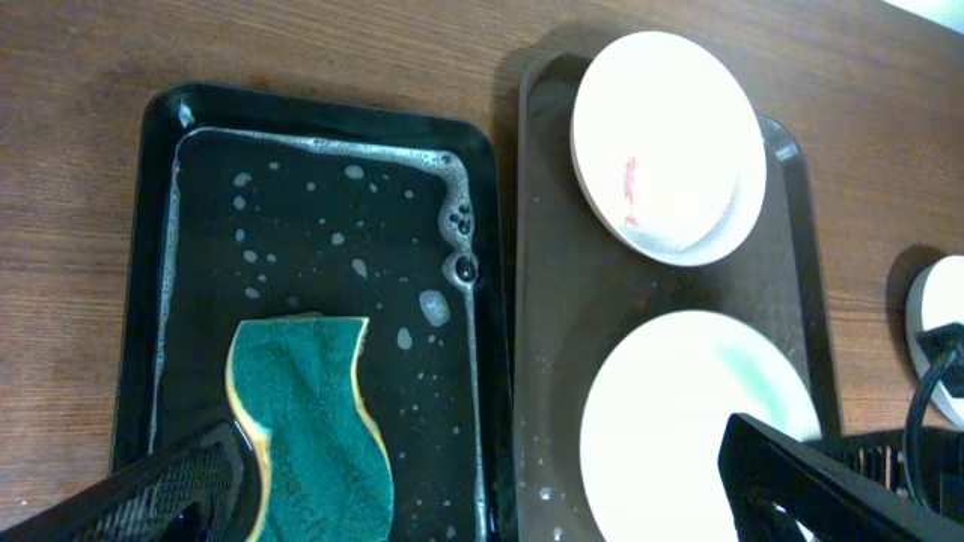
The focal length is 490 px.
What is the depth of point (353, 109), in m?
0.30
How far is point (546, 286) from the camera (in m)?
0.34
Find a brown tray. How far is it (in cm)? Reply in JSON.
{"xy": [594, 288], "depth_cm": 35.9}
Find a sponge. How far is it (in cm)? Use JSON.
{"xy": [309, 428], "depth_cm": 25.2}
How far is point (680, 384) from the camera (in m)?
0.37
